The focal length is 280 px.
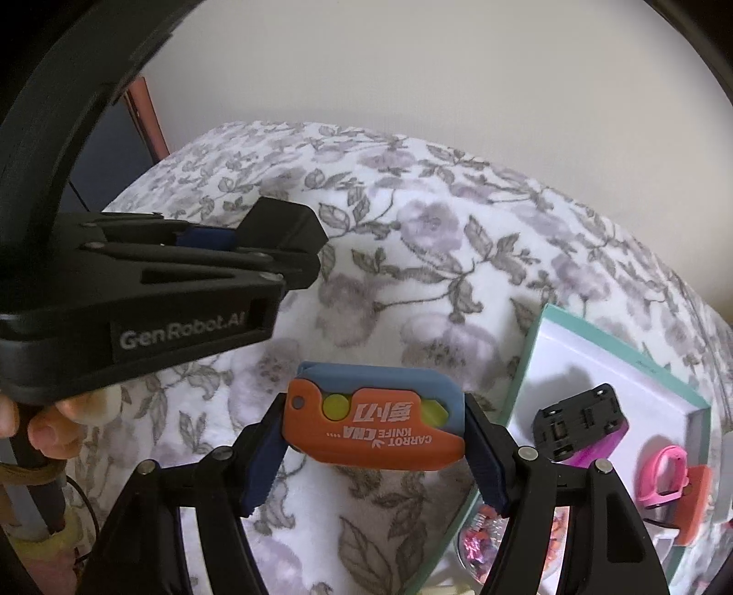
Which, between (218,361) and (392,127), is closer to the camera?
(218,361)

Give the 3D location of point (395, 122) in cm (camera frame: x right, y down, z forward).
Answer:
(3.8, -32.7, 37.6)

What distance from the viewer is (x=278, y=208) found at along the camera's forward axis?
0.428 feet

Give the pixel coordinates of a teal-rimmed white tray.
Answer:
(532, 366)

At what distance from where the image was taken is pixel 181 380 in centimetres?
18.7

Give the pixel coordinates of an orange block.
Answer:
(694,504)

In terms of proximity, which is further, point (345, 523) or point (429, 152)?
point (429, 152)

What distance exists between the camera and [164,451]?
0.512 ft

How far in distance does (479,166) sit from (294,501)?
0.410m

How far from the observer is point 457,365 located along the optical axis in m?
0.183

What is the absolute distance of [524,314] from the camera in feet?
0.652

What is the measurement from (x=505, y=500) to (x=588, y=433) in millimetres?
115

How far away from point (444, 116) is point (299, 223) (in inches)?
13.93

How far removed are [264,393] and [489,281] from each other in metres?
0.194

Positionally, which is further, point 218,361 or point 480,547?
point 218,361

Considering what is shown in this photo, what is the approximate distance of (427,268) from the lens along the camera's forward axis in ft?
0.743

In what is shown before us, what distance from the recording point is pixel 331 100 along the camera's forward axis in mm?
400

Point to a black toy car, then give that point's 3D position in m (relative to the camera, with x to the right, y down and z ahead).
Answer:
(580,421), at (0.127, 0.060, 0.129)

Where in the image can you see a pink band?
[664,472]

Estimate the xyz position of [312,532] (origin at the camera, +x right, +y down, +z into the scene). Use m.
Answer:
(-0.036, 0.126, 0.132)

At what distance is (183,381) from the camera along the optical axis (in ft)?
0.612
